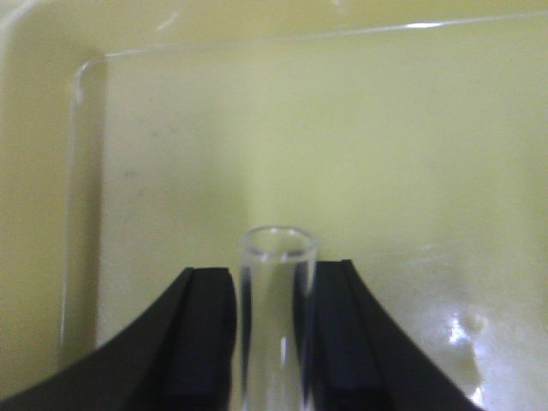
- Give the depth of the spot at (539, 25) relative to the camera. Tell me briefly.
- Roughly 16.2 centimetres.
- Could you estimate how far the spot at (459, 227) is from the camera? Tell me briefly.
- Approximately 15.4 centimetres.
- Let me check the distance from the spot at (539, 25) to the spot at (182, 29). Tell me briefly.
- Estimated: 13.7 centimetres.
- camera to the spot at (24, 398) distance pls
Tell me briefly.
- 6.1 centimetres, roughly.
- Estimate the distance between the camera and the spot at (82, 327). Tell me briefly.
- Looks like 16.0 centimetres.
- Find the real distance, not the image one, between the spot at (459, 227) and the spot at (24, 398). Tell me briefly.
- Looks like 14.1 centimetres.
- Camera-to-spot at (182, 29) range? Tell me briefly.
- 16.4 centimetres.
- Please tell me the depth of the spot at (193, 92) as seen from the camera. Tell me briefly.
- Approximately 17.6 centimetres.
